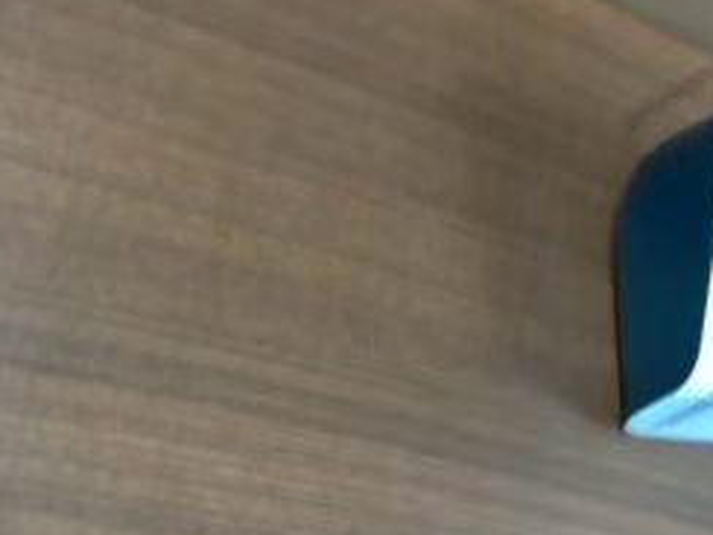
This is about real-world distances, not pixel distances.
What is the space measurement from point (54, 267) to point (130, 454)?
66 millimetres

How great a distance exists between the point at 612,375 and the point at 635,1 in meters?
0.18

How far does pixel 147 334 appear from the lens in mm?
315

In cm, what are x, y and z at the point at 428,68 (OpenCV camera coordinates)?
(2.9, -8.1, 39.8)

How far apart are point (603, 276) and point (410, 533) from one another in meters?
0.14

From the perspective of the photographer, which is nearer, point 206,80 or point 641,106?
point 206,80

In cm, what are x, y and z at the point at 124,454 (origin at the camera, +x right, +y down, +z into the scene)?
(-7.4, 6.0, 30.0)

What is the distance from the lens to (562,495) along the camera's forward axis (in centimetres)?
36.0

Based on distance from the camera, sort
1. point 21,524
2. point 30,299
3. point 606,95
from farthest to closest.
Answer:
point 606,95 → point 30,299 → point 21,524

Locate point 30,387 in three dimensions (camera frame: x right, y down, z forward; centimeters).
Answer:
(-10.2, 3.8, 29.4)

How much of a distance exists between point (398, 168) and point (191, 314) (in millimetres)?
106

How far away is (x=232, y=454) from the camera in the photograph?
31.4 cm

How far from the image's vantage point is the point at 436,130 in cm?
39.0

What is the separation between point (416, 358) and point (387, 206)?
60mm

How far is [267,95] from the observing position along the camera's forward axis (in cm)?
36.3

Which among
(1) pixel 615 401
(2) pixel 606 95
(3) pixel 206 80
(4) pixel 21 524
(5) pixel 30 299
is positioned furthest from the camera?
(2) pixel 606 95

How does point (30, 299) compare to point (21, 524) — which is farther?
point (30, 299)

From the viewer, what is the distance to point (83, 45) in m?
0.34

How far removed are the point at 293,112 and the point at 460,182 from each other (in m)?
0.07

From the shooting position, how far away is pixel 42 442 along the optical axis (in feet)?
0.95

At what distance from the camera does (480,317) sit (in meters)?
0.37

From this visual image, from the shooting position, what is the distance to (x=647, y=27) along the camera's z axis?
1.509 feet
